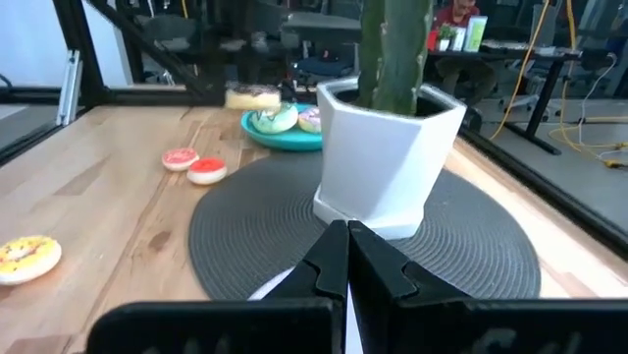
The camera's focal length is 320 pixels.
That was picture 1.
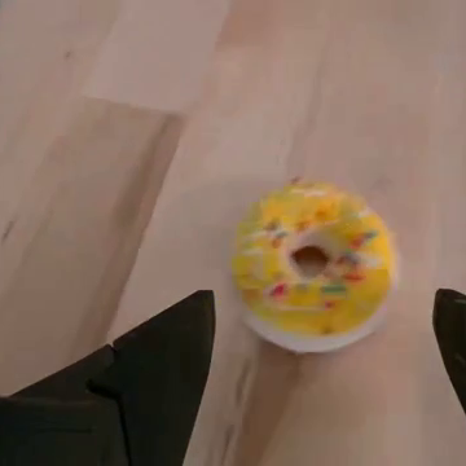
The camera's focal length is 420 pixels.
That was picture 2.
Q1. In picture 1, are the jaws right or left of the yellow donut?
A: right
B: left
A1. A: right

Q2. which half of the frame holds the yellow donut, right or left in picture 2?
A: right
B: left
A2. A: right

